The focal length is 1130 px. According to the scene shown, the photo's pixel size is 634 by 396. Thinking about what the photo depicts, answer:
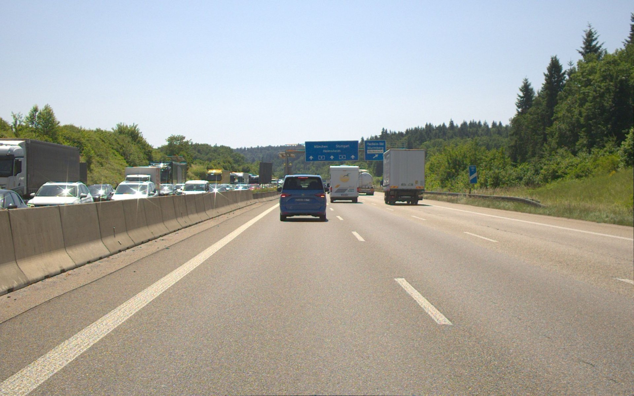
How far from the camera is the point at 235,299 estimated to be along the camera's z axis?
580 inches

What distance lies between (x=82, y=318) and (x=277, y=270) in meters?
7.37

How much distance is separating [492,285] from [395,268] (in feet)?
11.3

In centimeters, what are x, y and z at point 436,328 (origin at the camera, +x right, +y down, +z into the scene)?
(127, 140, 1185)

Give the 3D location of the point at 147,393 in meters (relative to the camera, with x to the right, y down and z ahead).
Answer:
(-1.19, 1.40, 8.02)

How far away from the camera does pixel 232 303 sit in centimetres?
1427

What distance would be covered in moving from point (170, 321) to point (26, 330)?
158 cm

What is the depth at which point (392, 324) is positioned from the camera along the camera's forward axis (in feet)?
40.0

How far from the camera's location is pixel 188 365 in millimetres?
9368

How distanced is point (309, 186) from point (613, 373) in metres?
35.0

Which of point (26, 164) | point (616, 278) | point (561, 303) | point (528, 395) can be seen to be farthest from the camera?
point (26, 164)

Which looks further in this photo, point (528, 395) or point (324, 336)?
point (324, 336)

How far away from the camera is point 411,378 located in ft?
28.9

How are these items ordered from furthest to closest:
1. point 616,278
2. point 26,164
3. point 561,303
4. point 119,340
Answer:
point 26,164
point 616,278
point 561,303
point 119,340

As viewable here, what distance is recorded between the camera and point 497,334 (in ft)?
37.5

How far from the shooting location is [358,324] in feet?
40.1

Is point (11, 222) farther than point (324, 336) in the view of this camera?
Yes

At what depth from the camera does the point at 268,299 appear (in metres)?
14.6

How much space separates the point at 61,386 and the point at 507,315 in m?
6.23

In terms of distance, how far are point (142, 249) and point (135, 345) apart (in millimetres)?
14902

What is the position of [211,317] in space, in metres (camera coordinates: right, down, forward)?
(-1.17, 1.39, 12.80)

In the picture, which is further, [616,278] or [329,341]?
[616,278]

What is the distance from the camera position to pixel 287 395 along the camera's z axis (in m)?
8.05
